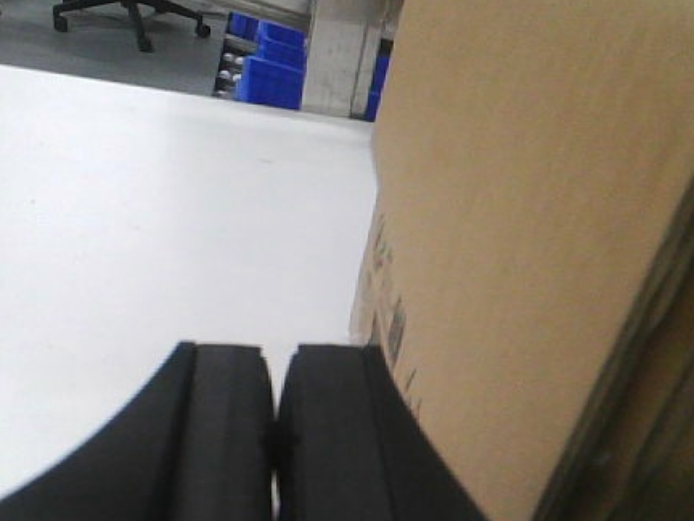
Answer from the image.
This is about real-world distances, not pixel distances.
Give an estimate of the distance between the point at [614, 208] and the point at [649, 388]. A rough figure will do. Spell it out.
Answer:
One inch.
Find the distance between the point at [106, 155] and the camera. A rough figure will do. Spell it out.
Answer:
Twenty-four inches.
Are the camera and the point at [614, 208] separated by more than 3 inches? Reply YES or NO.
Answer:
YES.
Calculate the distance from the point at [52, 163] to the point at [330, 24]. A rough figure will do. Spell it out.
Answer:
Twelve inches.
Compute the depth difference, the point at [306, 95] minus the point at [158, 397]. A rough figure will do. Spell it out.
Answer:
Twenty-seven inches.
How far off is the point at [649, 388] from whoever took this picture? A rough figure will do. Spell it out.
Answer:
Five inches.
Give me the range from the camera to the point at [52, 163]. A rough figure will do. Spell it out.
Answer:
Twenty-three inches.
